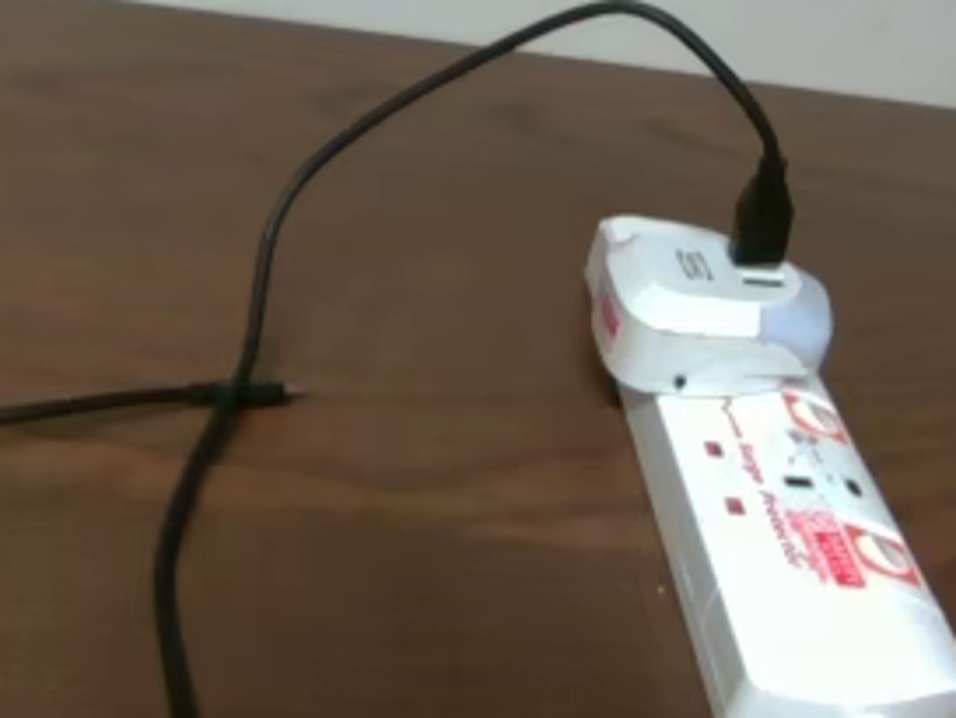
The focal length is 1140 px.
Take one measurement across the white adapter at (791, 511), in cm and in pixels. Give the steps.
Physical size ≈ 6.2 cm
Edges: (668, 553), (874, 484)
Apparent size = √((874 − 668)² + (553 − 484)²) = 217 px
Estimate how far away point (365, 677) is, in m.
0.273
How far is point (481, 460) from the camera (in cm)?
34.1
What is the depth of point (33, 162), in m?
0.450
